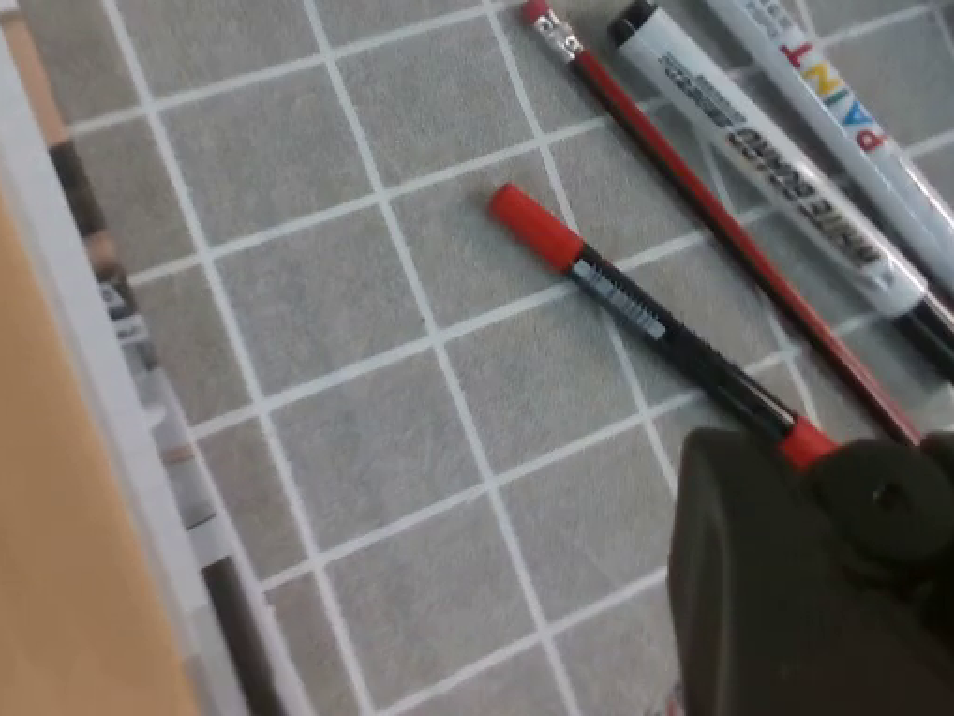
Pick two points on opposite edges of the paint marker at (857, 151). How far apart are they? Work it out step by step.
True span ≈ 1.4 cm
Edge pixels: (842, 164), (883, 132)
Span in the image = √((883 - 842)² + (164 - 132)²) = 52 px
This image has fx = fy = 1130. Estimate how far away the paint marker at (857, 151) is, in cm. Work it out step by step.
Distance from the camera = focal length · true span / span in the image = 1130 · 1.4 / 52 = 30.4 cm
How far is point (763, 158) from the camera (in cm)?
31.0
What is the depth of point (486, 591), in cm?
28.1
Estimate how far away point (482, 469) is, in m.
0.286
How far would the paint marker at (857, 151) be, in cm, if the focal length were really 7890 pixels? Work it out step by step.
Distance from the camera = focal length · true span / span in the image = 7890 · 1.4 / 52 = 212.4 cm
